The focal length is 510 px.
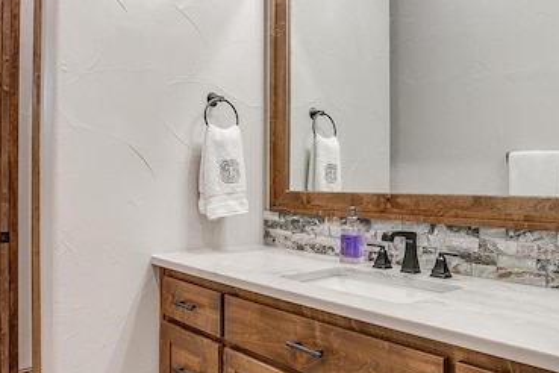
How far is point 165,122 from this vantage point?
1.85 m

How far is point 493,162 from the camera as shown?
1.53 metres

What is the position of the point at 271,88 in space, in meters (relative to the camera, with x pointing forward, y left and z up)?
(2.15, 0.04, 0.41)

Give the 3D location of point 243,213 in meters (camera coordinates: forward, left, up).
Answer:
(1.98, 0.14, -0.10)

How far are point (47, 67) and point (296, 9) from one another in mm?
1003

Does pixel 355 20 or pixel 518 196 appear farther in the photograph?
pixel 355 20

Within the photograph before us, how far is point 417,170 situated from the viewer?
1.71 meters

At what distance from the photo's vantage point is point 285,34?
83.2 inches

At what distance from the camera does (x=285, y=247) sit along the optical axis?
210cm

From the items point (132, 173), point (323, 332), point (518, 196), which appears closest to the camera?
point (323, 332)

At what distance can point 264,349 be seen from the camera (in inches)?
54.7

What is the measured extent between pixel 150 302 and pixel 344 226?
752mm

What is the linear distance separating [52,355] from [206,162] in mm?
824

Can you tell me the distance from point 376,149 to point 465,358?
0.97 m

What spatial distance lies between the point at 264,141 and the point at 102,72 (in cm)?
76

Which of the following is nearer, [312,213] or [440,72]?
[440,72]

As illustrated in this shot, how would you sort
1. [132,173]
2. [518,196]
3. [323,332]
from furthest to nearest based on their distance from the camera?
[132,173] > [518,196] > [323,332]

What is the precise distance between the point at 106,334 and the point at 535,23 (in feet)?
5.30

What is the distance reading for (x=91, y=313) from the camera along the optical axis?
1670mm

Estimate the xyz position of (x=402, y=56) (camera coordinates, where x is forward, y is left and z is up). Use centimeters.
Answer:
(177, -42, 44)

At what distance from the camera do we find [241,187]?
77.1 inches

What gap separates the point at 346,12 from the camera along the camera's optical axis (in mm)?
1956

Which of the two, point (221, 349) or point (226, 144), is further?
point (226, 144)
